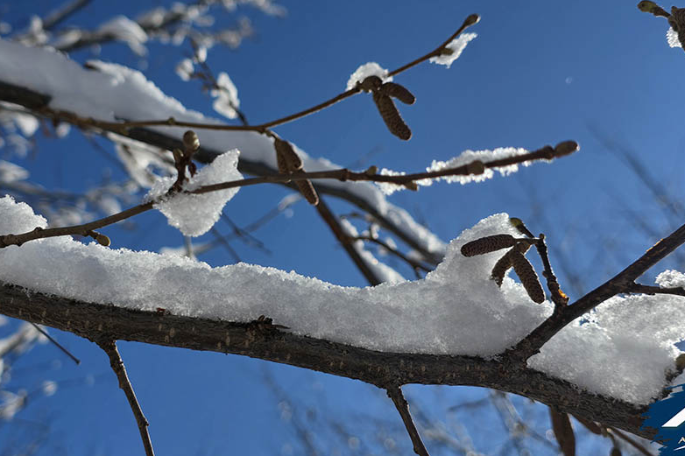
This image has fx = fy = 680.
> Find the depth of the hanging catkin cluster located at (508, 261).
Roughly 9.2 in
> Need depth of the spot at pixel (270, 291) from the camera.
Roughly 9.6 in
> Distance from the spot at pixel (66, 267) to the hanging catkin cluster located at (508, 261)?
Roughly 6.1 in
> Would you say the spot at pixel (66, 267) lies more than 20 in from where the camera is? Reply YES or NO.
NO
